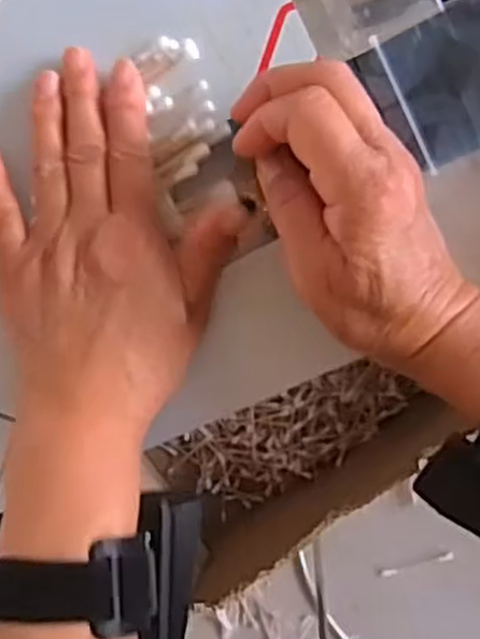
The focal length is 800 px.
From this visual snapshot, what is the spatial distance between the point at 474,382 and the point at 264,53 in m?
0.17

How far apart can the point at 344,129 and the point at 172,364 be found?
0.416 ft

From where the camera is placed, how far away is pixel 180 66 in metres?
0.36

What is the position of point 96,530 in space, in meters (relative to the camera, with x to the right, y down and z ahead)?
(-0.057, 0.081, 0.328)

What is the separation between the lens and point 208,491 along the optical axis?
84.8 centimetres

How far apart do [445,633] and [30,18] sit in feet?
2.44

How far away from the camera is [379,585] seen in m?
0.90

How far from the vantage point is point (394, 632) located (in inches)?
35.35

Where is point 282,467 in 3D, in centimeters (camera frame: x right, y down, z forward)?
(3.8, 13.9, 82.3)

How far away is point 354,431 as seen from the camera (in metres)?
0.82

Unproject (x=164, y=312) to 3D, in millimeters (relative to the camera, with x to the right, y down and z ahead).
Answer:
(-34, -4, 353)

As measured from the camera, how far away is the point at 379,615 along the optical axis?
0.90m

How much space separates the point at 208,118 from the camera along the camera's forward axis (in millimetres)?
364

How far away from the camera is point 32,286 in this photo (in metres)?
0.36

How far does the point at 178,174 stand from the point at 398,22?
0.12 metres

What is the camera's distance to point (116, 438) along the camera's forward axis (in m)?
0.34

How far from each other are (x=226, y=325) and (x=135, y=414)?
0.07 metres

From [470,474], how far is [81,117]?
0.738 feet
